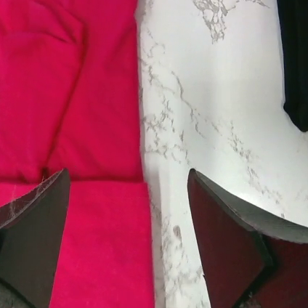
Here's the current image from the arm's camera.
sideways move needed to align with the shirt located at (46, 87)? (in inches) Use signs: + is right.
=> -3.5
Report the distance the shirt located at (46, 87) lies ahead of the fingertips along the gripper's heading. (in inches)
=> 6.2
